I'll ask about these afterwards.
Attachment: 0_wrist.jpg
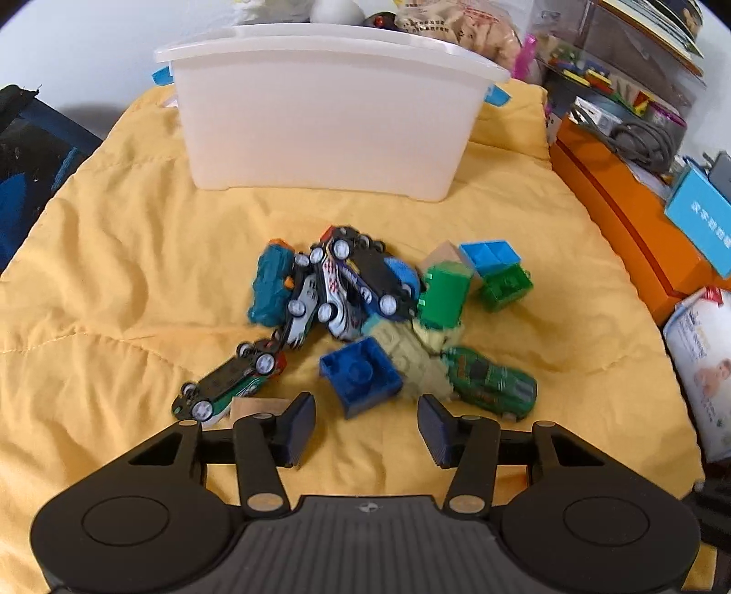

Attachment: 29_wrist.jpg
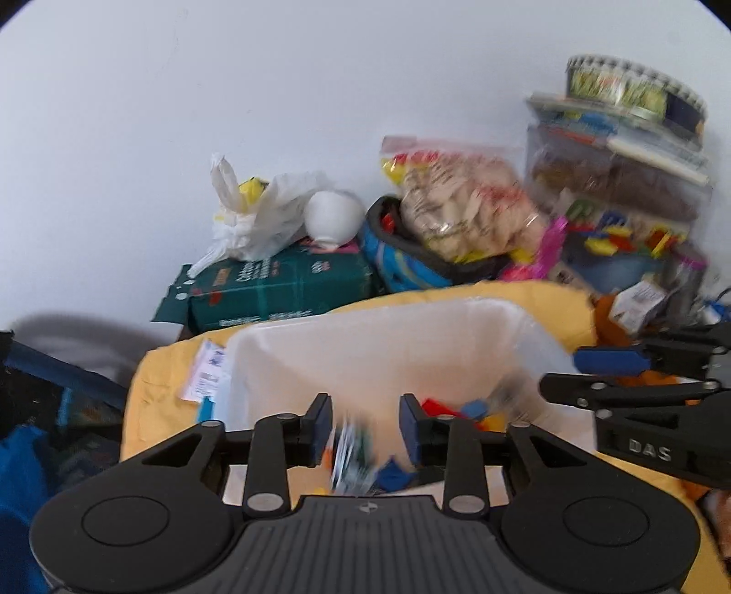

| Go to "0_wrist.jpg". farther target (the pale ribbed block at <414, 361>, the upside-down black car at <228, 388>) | pale ribbed block |
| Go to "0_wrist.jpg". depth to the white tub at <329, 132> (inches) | 9.3 |
